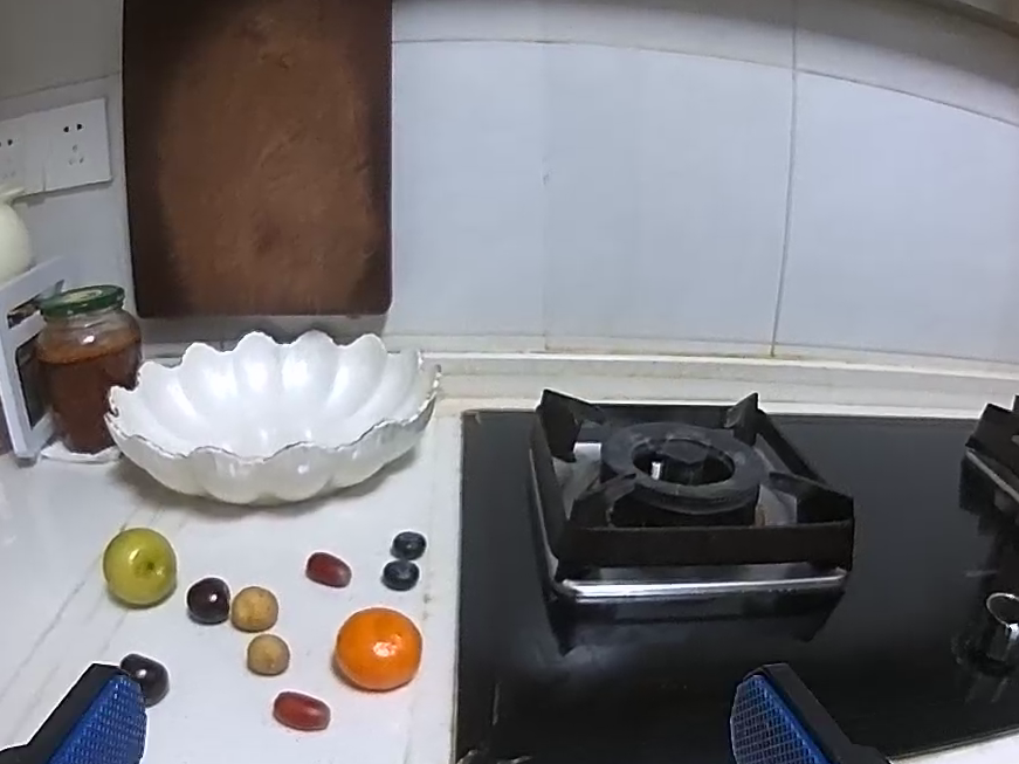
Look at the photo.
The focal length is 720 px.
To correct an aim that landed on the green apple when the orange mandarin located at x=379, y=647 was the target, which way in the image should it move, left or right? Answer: right
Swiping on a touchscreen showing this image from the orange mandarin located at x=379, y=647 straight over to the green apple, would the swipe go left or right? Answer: left
